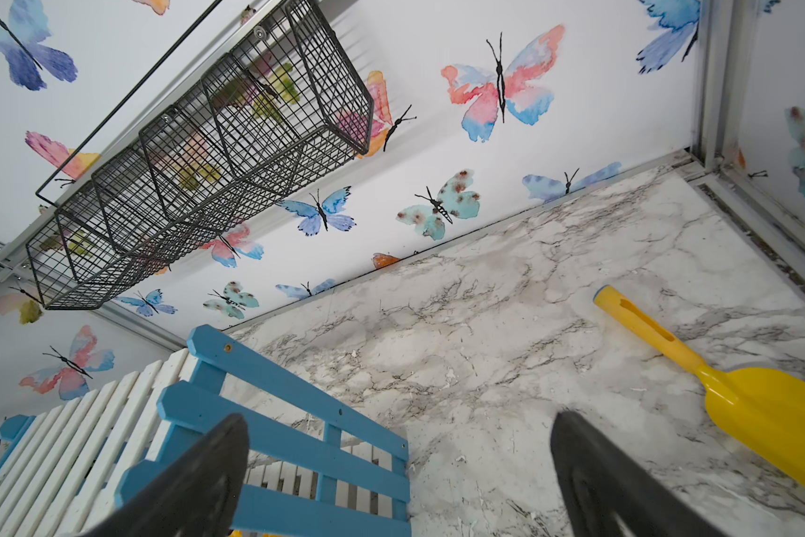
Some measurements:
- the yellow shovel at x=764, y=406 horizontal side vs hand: right
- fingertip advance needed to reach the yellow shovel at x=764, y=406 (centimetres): 11.8
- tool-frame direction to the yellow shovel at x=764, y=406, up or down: down
